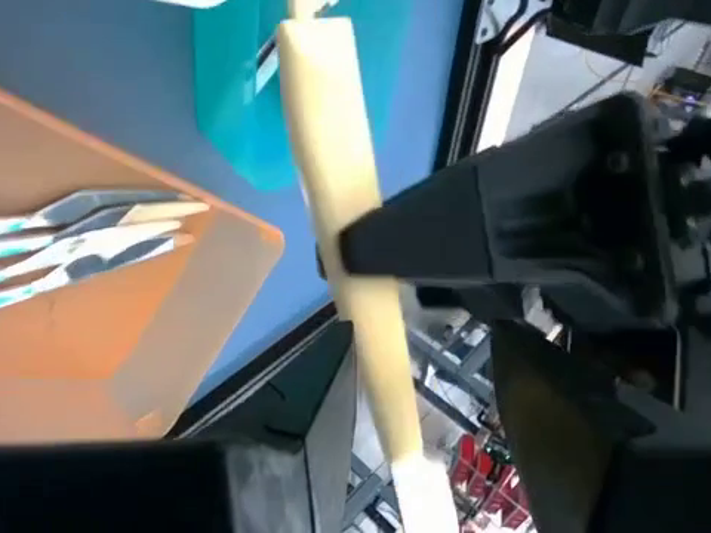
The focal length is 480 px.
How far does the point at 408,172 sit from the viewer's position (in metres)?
0.559

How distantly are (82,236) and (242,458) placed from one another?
0.302 meters

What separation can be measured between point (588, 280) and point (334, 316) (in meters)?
0.479

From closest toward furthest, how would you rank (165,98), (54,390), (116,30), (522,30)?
(116,30) < (165,98) < (54,390) < (522,30)

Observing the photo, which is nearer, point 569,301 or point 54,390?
point 569,301

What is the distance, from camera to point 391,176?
54.0cm

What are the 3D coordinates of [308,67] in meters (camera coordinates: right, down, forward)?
(-0.010, -0.045, 0.108)

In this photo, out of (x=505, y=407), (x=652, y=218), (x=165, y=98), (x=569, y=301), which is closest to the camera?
(x=505, y=407)

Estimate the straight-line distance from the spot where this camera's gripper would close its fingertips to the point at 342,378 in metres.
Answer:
0.031

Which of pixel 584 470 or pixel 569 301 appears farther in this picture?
pixel 569 301

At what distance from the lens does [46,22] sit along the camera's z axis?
230mm

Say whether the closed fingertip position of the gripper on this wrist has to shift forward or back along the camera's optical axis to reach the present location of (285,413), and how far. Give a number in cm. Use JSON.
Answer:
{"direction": "back", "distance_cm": 4.6}

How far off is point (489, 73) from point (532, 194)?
0.482 m

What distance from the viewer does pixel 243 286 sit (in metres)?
0.358

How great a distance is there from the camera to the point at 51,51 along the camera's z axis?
238 millimetres

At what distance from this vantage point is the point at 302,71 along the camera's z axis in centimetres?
10.8

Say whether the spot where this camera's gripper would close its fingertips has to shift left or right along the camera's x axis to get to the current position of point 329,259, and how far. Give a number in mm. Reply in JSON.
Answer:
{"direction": "left", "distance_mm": 21}

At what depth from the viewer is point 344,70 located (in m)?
0.113

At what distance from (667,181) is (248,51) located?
0.210 metres

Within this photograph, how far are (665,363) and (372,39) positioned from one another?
0.286 metres

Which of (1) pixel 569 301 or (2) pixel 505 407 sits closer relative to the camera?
(2) pixel 505 407

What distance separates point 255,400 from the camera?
0.220 feet

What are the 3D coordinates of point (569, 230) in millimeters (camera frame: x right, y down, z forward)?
(58, -10, 128)

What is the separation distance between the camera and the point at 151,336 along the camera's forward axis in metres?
0.383

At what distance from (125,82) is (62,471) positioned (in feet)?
0.933

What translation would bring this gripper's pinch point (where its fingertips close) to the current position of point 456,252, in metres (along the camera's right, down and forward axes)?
(0.012, -0.022, 0.015)

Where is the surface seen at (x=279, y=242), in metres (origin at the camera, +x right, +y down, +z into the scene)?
(-0.054, -0.017, 0.347)
